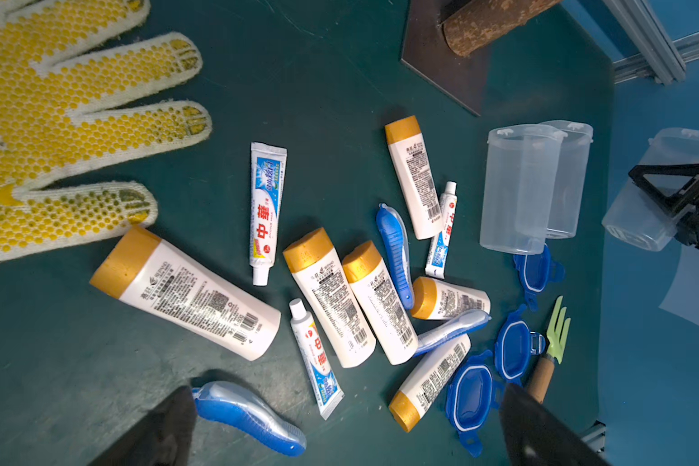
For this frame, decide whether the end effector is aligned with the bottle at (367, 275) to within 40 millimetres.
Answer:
No.
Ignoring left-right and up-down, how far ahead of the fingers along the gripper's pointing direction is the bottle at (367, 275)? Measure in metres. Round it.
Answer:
About 0.16 metres.
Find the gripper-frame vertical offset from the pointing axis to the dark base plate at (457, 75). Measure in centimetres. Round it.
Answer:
Move 7 centimetres up.
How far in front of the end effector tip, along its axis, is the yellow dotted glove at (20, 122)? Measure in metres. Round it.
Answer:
About 0.11 metres.
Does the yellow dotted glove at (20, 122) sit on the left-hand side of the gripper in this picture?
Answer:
Yes.
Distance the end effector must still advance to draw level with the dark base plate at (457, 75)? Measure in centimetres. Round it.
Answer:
It's 34 centimetres.
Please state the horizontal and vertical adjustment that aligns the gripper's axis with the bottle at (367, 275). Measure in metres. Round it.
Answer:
Move the gripper 0.02 metres to the right and 0.08 metres down.
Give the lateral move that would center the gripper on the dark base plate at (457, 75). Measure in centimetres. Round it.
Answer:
About 13 centimetres to the right.
